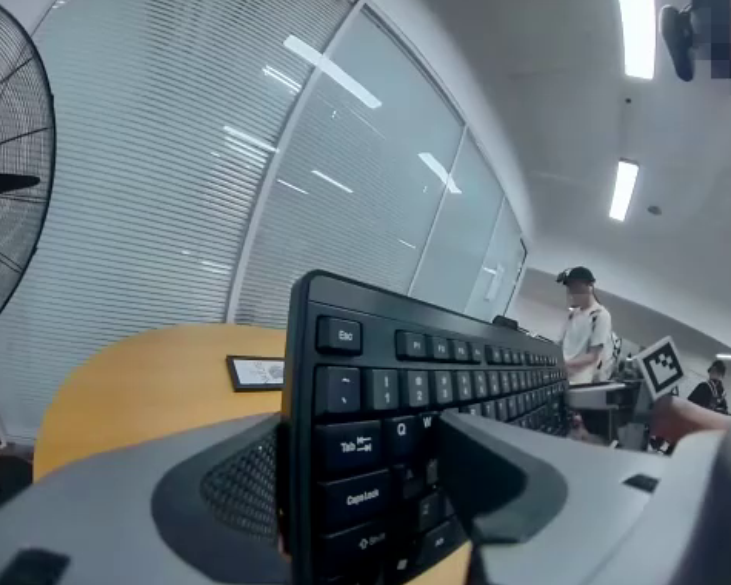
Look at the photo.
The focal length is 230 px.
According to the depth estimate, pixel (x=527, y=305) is 357.8 cm from the camera.
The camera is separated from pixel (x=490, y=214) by 207.3 cm.
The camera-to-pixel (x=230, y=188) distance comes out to 72.8 cm.
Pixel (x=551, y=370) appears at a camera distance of 20.9 cm.
